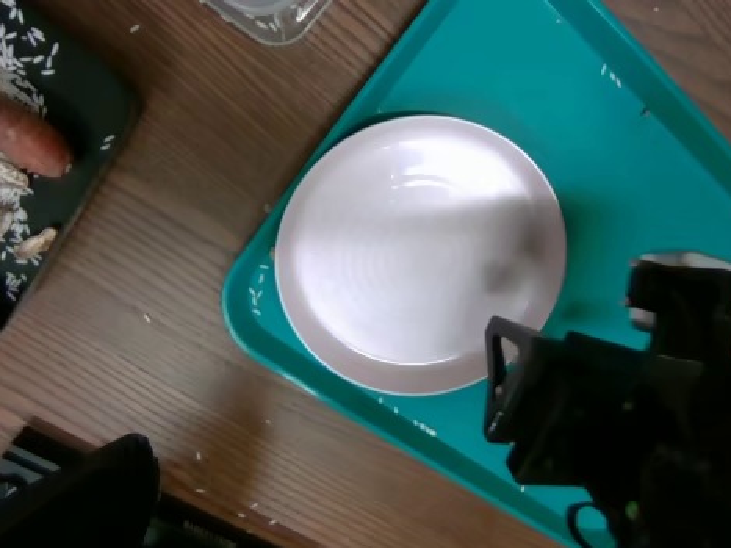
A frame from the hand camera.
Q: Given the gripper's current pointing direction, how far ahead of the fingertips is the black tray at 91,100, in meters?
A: about 0.227 meters
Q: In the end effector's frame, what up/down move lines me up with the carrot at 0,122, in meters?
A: 0.033 meters up
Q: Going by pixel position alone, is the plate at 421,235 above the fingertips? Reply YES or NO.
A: YES
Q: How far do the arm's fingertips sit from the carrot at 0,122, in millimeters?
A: about 286 millimeters
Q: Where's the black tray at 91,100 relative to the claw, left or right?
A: left
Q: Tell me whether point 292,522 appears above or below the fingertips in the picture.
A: below
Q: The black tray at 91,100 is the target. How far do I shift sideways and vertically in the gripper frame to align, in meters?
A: 0.173 meters to the left / 0.040 meters up
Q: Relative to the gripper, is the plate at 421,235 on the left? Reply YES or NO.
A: NO
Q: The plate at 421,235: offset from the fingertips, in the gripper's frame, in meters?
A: 0.013 meters to the right / 0.047 meters down / 0.244 meters forward
